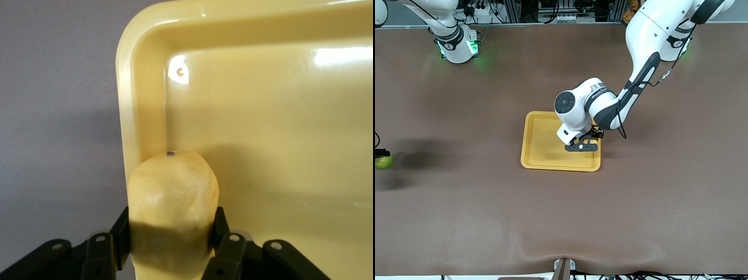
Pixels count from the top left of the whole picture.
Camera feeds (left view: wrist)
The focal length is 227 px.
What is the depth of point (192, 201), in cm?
12.9
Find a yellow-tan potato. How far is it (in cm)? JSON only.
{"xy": [173, 202], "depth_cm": 12.8}
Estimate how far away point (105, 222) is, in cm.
24.4
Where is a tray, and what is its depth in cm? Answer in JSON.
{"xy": [262, 146], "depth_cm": 17.6}
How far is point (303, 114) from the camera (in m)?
0.161
